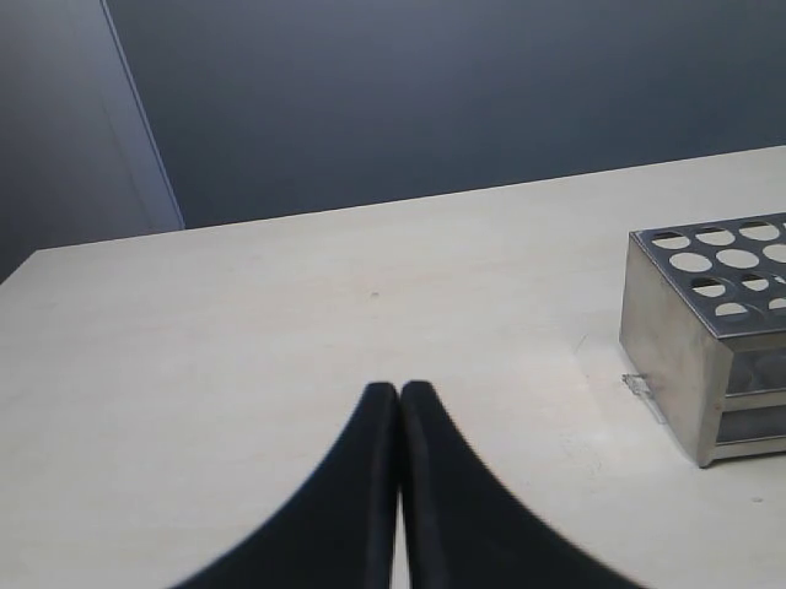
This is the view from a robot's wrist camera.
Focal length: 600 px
forward TCP travel left to the rack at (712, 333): 172 millimeters.
the rack sideways distance from gripper: 158 millimeters right.
